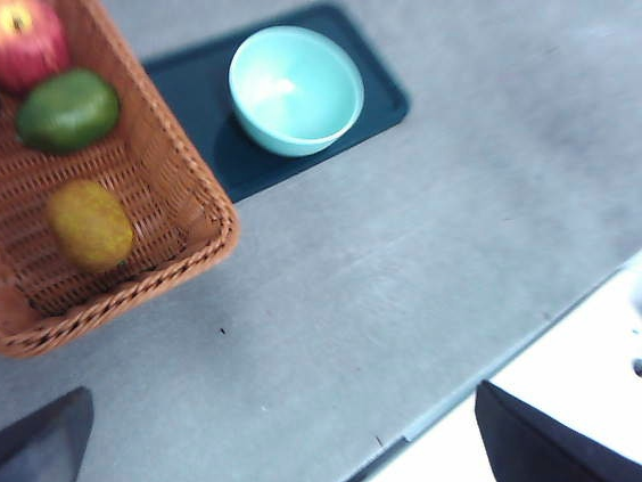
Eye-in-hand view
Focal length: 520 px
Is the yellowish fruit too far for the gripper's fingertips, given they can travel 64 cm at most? No
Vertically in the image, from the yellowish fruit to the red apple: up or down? Up
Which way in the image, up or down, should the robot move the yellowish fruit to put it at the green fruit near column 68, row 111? Up
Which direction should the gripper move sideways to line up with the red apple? Left
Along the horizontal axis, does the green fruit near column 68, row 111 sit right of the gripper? No
